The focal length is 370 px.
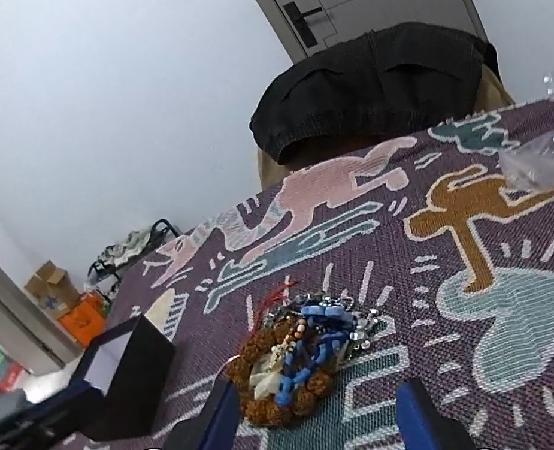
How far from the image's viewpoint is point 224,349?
0.344 metres

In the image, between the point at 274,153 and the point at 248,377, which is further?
the point at 274,153

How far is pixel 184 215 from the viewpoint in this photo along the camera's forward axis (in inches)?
81.15

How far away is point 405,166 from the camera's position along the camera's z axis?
0.458 metres

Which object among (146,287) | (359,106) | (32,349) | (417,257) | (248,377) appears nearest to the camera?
(248,377)

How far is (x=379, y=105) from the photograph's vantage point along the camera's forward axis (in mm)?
643

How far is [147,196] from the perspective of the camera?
2.013 metres

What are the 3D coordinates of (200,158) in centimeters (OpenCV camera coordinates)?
(-39.6, -35.3, 188.1)

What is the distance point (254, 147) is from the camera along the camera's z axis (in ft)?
5.993

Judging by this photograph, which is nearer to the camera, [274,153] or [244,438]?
[244,438]

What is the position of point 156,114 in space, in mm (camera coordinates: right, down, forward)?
(-619, -582, 1777)

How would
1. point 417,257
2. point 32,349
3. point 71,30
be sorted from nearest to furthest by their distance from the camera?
point 417,257
point 71,30
point 32,349

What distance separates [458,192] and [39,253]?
275.0 centimetres

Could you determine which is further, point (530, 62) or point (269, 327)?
point (530, 62)

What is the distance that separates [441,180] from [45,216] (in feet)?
8.066

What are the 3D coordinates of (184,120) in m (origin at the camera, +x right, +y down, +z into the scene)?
(-0.471, -0.541, 1.785)

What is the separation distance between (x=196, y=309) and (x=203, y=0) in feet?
5.179

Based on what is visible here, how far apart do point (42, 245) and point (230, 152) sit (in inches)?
61.87

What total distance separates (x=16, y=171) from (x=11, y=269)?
0.833m

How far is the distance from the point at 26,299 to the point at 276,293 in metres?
2.787

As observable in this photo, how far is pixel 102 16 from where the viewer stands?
4.964 feet

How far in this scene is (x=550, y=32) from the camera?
0.841m

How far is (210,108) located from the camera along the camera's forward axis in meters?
1.745
